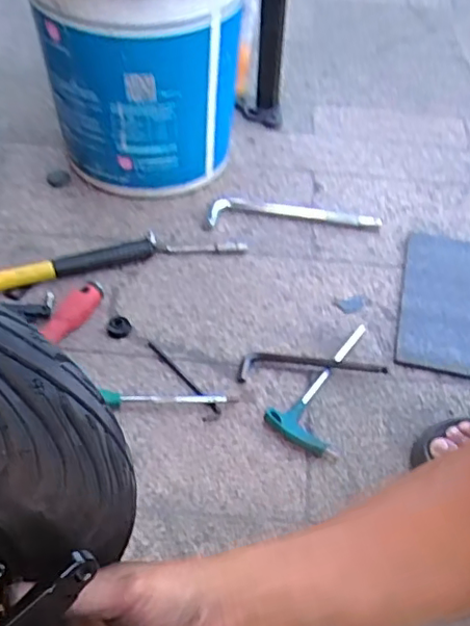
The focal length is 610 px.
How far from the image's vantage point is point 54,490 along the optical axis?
27.1cm

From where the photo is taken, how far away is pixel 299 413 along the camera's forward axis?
0.687 meters

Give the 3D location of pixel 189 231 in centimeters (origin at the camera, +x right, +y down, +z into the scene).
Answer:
(-6.2, -10.6, 88.7)

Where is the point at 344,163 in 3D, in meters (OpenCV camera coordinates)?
(0.172, -0.223, 1.016)

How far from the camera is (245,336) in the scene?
77.1 centimetres

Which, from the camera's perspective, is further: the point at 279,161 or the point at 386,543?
the point at 279,161

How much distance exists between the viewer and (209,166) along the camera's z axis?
3.098 ft

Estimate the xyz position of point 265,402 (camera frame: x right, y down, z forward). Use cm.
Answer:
(3.6, 10.5, 70.0)

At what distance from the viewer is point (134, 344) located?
2.464 ft

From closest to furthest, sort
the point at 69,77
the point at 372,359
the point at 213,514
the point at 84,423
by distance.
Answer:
the point at 84,423 < the point at 213,514 < the point at 372,359 < the point at 69,77

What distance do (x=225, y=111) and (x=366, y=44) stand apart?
45.9 cm

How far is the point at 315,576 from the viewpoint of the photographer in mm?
317

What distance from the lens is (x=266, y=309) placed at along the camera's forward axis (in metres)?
0.801

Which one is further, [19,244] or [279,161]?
[279,161]

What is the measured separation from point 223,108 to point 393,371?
0.441 metres

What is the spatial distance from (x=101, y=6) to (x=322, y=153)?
41.6 cm

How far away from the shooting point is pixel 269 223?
918 mm

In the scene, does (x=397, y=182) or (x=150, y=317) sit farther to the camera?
(x=397, y=182)

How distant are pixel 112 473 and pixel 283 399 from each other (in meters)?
0.413

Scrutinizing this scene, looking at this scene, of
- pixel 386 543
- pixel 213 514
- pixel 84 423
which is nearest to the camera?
pixel 84 423

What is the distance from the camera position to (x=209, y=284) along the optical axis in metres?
0.825

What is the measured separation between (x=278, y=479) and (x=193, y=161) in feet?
1.601

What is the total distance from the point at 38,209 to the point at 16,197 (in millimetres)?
48
